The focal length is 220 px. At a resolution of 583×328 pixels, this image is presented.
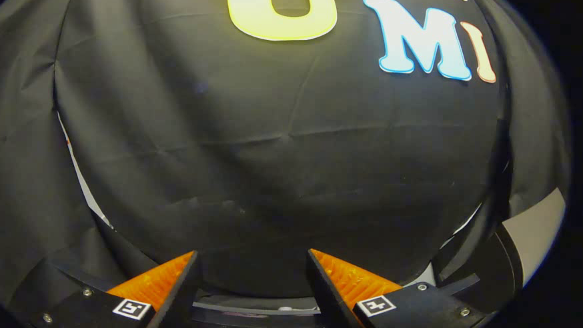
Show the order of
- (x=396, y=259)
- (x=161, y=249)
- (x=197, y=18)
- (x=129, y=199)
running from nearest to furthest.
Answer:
(x=197, y=18) → (x=129, y=199) → (x=161, y=249) → (x=396, y=259)

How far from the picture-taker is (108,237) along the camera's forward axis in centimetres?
45.1

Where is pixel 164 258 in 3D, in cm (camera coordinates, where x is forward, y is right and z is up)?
(58.7, -41.9, -37.5)

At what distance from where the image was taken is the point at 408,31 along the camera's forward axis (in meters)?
0.46

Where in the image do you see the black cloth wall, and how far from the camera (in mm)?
(277, 171), 572 mm

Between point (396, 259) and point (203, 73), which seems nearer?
point (203, 73)

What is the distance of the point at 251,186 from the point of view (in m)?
0.58

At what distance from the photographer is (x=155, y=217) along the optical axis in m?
0.51

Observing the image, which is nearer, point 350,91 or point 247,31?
point 247,31

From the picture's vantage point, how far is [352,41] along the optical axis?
48.3cm

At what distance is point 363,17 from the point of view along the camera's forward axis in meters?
0.46

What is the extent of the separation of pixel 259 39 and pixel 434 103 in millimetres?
556

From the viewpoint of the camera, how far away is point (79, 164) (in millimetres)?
361

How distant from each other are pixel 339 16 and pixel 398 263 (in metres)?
1.11

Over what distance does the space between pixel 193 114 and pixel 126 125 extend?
171mm

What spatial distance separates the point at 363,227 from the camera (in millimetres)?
706

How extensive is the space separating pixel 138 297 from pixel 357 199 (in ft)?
2.14

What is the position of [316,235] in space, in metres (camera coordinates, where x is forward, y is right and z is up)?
(0.682, 0.088, -0.265)
